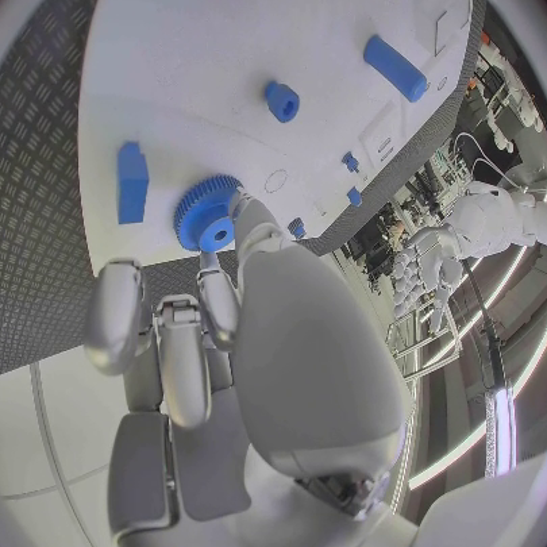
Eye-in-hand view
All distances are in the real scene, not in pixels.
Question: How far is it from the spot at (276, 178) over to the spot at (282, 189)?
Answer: Approximately 2.1 cm.

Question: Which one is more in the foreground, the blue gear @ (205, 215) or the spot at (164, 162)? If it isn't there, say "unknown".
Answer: The spot at (164, 162).

